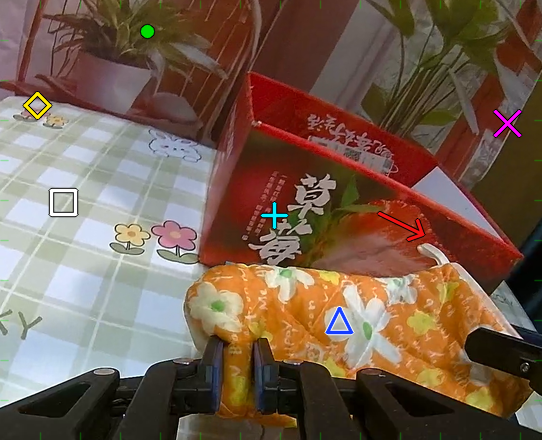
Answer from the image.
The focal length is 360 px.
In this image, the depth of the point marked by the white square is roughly 0.279 metres.
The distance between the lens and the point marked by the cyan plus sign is 0.269 metres.
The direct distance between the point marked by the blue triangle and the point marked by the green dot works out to 0.527 metres.
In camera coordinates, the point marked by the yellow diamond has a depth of 0.413 metres.
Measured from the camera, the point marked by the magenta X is 0.583 metres away.
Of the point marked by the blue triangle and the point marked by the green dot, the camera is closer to the point marked by the blue triangle.
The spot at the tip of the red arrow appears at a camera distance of 0.283 metres.
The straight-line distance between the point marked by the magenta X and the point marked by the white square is 0.740 metres.
